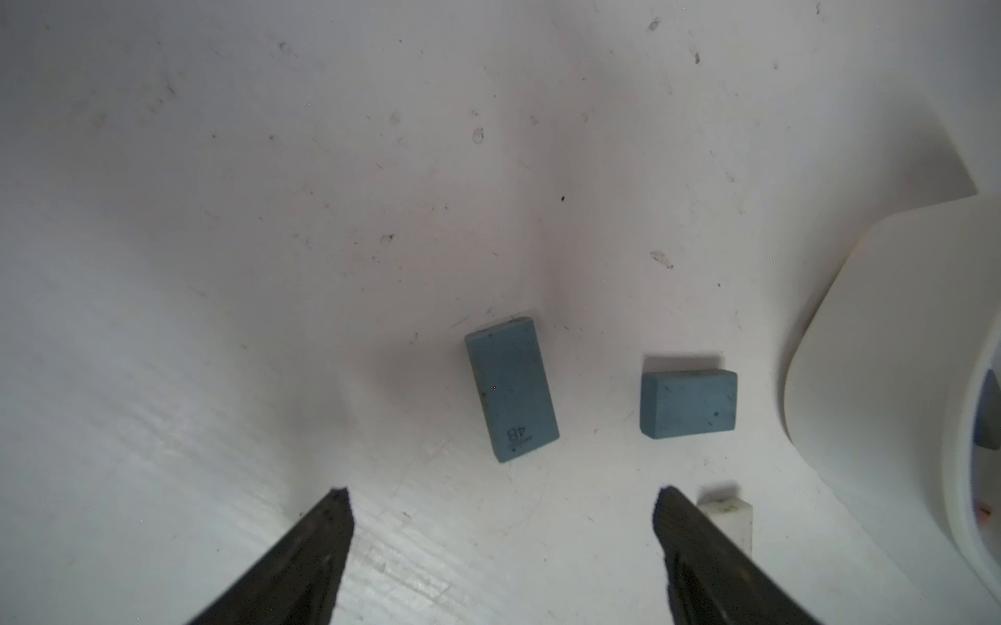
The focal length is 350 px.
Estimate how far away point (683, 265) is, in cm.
15.6
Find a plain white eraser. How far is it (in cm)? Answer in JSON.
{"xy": [731, 513], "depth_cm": 16.0}
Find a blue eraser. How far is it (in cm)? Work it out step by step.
Pixel: (505, 357)
Endpoints: (497, 325), (530, 450)
Span in the image = sqrt((530 - 497)**2 + (450 - 325)**2) = 129 px
True span ~ 4.5 cm
Depth = focal length * true span / span in the image = 350 * 4.5 / 129 = 12.2 cm
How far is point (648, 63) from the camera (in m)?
0.147
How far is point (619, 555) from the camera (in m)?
0.151
